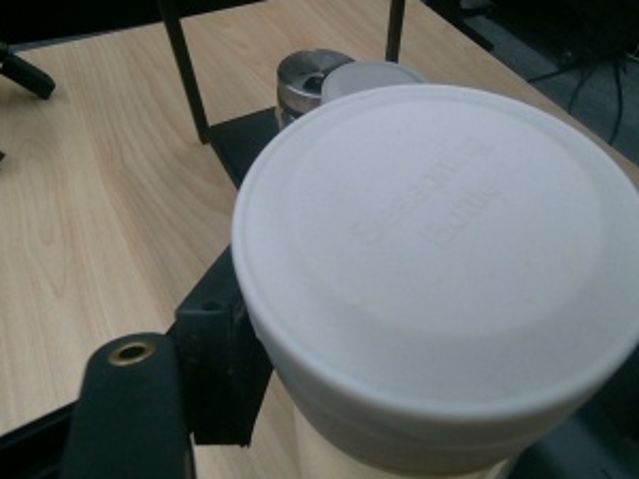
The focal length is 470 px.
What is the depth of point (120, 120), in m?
0.42
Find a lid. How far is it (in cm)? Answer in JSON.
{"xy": [446, 256], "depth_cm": 6.7}
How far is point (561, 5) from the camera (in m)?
1.67
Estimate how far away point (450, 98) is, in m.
0.09
